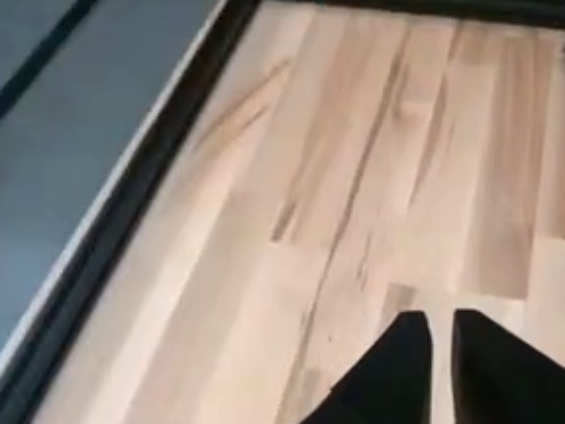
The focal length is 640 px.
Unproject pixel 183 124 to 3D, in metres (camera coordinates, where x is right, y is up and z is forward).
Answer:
(-0.076, 0.069, 0.519)

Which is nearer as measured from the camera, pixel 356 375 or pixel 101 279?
pixel 356 375

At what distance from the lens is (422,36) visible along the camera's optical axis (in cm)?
55.1

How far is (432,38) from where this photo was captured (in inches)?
21.62

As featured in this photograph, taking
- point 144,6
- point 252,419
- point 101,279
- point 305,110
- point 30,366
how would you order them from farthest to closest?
point 144,6, point 305,110, point 101,279, point 30,366, point 252,419

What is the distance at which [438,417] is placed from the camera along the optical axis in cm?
34.7

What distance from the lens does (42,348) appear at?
1.321 ft

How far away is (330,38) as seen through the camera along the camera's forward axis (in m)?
0.57

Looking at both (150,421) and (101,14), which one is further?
(101,14)

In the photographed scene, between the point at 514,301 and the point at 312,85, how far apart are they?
0.25 meters

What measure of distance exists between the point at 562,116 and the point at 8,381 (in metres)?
0.42

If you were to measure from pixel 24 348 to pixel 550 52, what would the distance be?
0.45m

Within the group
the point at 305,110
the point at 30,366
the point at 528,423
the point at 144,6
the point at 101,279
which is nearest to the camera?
the point at 528,423

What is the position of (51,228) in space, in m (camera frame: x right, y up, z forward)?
(-0.532, -0.041, 1.563)

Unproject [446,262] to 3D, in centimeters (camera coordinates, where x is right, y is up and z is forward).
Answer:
(10.8, -3.3, 40.8)

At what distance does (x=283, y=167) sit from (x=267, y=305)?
0.386 feet

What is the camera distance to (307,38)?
0.57 meters

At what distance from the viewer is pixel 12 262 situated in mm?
1517

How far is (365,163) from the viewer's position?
47.1cm

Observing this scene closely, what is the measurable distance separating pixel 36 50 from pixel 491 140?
1827 mm

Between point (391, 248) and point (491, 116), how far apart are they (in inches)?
5.75

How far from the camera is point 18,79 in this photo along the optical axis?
193.0 centimetres

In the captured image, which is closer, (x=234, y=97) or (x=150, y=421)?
(x=150, y=421)
